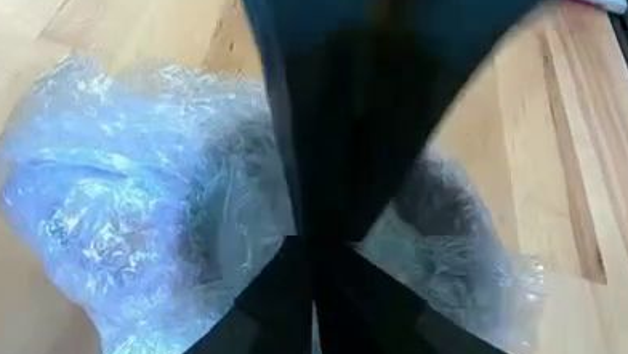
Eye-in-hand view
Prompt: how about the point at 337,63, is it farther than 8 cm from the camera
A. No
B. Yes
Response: B. Yes

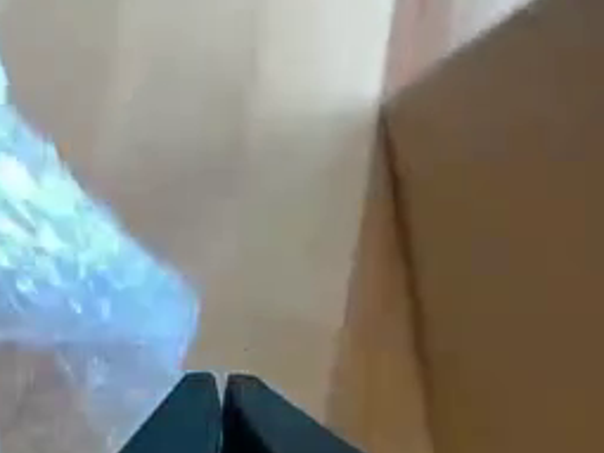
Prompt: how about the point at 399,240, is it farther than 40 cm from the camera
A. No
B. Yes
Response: A. No

